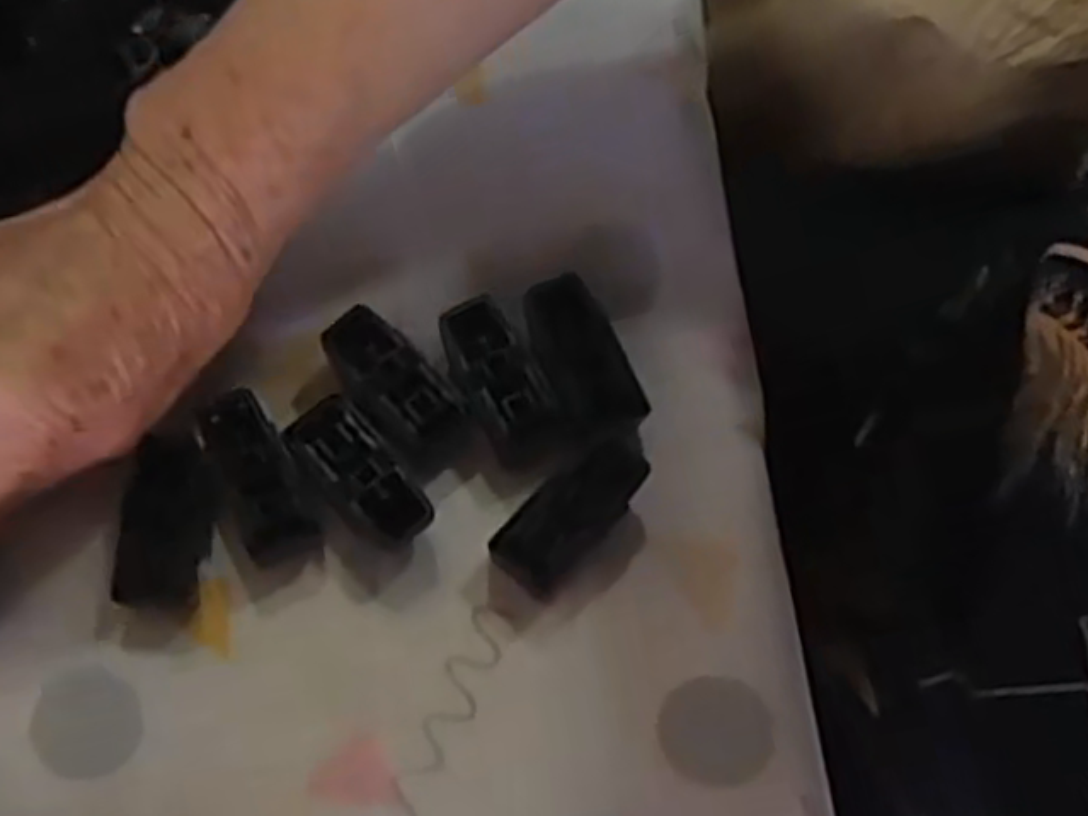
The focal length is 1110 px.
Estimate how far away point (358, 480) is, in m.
0.32
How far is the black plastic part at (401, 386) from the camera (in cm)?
33.8
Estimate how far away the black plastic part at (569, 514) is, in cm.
33.0
